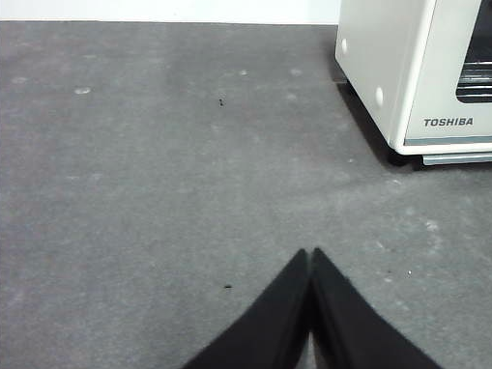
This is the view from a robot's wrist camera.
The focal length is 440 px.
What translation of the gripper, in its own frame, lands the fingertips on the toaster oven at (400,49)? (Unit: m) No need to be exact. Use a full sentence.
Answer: In the gripper's frame, the offset from the fingertips to the toaster oven at (400,49) is 0.06 m to the right, 0.03 m up and 0.22 m forward.
